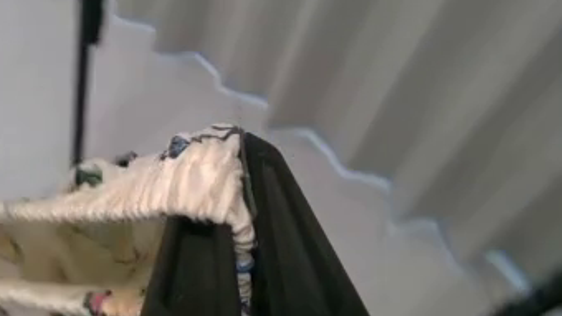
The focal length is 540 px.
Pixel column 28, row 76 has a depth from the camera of 1.34 metres.
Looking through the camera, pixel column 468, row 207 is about 1.35 metres away.
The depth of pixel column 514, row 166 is 1.24 metres.
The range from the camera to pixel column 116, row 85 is 1.42 metres.
